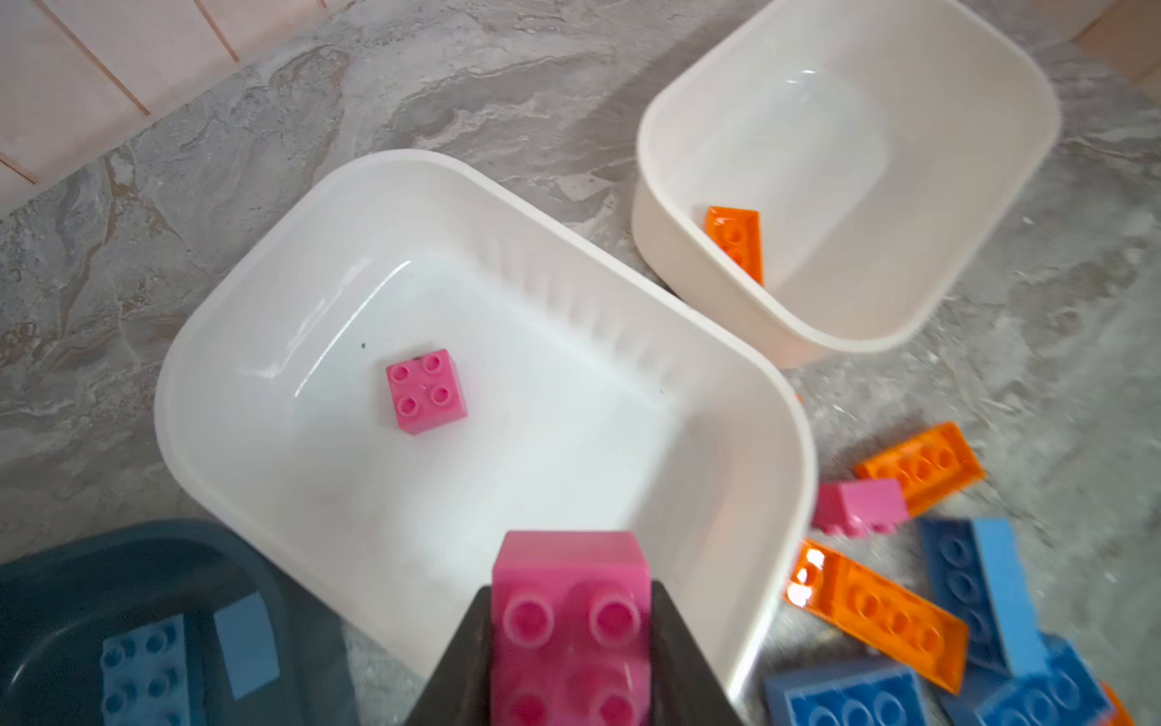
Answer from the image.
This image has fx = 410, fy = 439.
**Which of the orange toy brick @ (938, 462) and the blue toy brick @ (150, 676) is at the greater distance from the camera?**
The orange toy brick

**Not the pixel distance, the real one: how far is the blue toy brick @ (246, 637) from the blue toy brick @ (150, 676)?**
Around 5.7 cm

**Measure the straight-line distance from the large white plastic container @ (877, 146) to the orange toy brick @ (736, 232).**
Around 14.8 cm

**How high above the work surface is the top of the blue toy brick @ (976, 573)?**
Around 3.2 cm

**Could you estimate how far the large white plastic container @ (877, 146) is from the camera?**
Around 29.5 cm

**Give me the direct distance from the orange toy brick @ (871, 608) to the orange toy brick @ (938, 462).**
Around 8.8 cm

